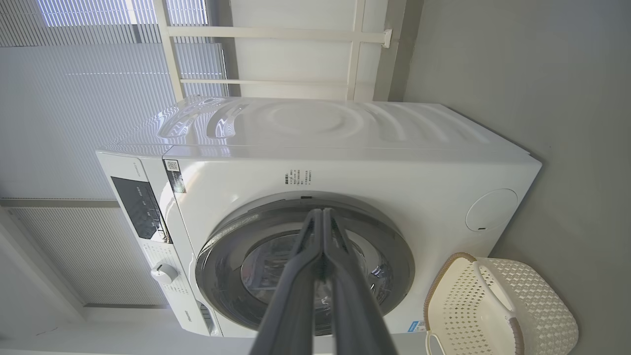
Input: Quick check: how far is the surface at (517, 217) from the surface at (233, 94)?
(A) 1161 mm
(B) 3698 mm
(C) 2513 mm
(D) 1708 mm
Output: (A) 1161 mm
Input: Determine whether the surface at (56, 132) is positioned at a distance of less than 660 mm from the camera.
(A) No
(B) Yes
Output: (A) No
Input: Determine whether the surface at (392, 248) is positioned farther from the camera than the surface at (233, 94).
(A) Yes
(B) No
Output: (B) No
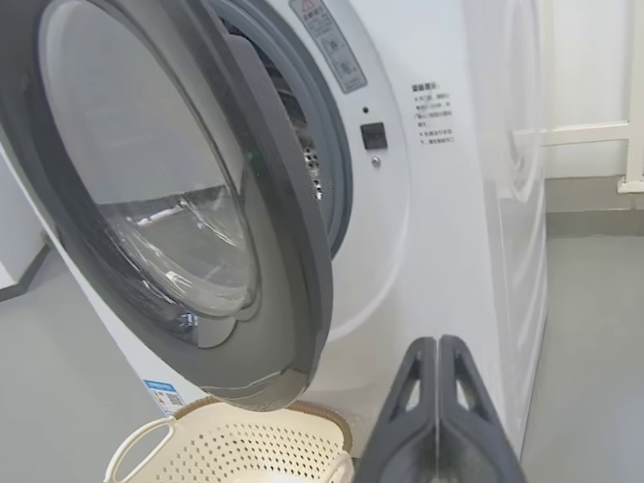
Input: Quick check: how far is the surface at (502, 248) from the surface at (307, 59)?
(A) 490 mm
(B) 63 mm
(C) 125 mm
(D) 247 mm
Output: (D) 247 mm
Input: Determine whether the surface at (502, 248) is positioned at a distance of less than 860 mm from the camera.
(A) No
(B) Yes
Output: (B) Yes
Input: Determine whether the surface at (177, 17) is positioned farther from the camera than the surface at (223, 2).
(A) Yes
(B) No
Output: (B) No
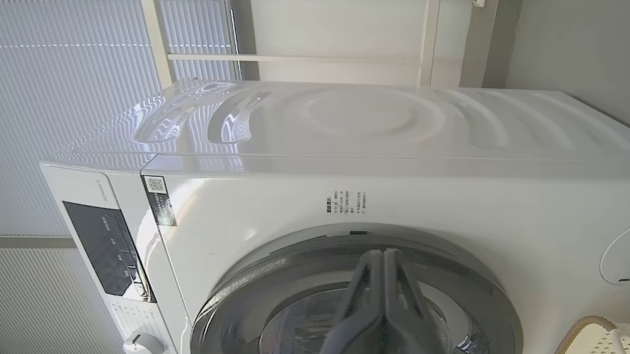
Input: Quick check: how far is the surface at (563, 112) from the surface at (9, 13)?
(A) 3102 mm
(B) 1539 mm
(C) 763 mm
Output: (B) 1539 mm
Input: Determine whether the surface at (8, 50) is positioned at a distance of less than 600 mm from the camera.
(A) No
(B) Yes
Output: (A) No
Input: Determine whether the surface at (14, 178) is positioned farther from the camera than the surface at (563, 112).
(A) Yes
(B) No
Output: (A) Yes
